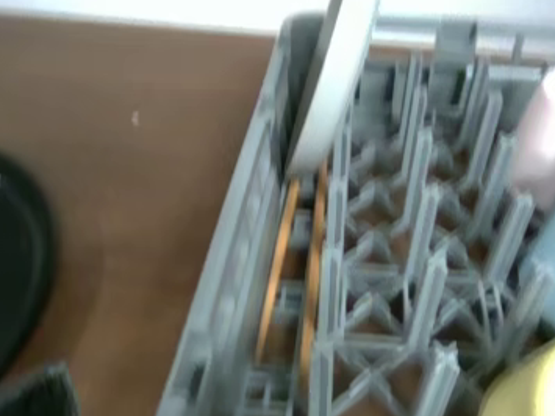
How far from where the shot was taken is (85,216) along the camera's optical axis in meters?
0.418

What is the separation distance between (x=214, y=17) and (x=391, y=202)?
1.258 ft

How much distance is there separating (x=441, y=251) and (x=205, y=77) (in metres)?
0.345

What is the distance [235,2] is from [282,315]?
0.449 meters

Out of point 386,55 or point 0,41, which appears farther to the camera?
point 0,41

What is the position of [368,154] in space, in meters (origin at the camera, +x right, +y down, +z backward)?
(0.077, -0.046, -0.425)

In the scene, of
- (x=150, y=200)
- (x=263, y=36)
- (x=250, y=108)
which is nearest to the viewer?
(x=150, y=200)

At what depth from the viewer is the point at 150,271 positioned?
1.224ft

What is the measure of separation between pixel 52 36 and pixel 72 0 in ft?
0.193

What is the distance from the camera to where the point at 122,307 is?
35.2 cm

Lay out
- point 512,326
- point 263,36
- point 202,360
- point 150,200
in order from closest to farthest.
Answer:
point 202,360 < point 512,326 < point 150,200 < point 263,36

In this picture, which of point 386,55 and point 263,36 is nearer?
point 386,55

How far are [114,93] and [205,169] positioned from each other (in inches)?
6.80

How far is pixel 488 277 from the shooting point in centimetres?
32.0

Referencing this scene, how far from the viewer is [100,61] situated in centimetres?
60.6

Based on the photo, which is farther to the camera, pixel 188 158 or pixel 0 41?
pixel 0 41

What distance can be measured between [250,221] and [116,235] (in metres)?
0.143

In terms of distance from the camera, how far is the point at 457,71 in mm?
449

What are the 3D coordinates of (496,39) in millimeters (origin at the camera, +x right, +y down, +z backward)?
(193, -148, -432)

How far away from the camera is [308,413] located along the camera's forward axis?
0.904 feet

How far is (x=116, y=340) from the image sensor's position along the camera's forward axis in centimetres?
33.4

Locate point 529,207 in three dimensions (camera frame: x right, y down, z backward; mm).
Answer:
(141, 0, -273)

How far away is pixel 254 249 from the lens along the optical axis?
12.04 inches
